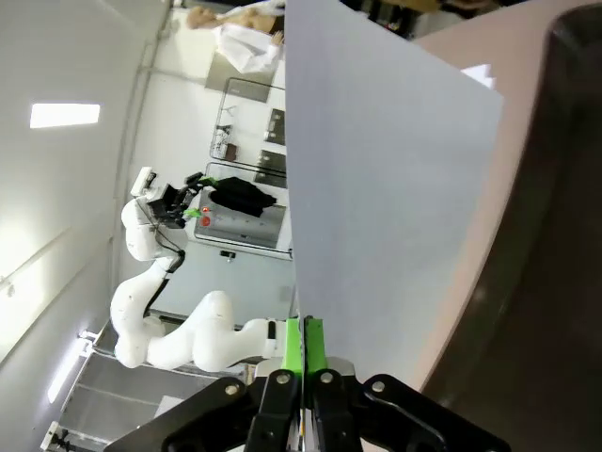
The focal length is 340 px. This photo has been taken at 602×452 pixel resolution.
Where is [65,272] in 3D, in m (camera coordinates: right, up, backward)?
(-2.338, -0.349, -2.768)

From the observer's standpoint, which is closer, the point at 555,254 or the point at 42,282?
the point at 555,254

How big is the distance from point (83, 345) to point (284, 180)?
3.31m

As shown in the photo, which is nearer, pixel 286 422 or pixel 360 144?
pixel 286 422

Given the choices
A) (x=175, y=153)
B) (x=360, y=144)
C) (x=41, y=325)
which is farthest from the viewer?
(x=175, y=153)

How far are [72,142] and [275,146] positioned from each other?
254.5 cm

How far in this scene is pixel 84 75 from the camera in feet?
7.72

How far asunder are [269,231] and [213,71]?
7.804 feet

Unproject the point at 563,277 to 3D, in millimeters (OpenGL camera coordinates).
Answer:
(177, -27, -181)

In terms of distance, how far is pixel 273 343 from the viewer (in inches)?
36.53

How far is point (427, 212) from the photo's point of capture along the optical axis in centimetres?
16.2

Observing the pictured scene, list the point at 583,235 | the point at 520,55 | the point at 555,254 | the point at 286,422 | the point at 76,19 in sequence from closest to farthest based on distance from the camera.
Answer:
the point at 286,422, the point at 583,235, the point at 555,254, the point at 520,55, the point at 76,19

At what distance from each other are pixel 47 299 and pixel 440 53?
10.745 feet

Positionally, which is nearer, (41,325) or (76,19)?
(76,19)

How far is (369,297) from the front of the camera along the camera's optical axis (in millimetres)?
164

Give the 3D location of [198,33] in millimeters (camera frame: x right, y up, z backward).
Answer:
(-1391, 2703, -3809)

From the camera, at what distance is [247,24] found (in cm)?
186.1

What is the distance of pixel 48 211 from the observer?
7.584 ft

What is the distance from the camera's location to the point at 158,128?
4.15m

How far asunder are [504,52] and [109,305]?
504.7 cm

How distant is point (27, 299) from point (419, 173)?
295.7cm

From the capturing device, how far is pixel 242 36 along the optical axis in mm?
1846

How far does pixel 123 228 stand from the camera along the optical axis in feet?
14.19
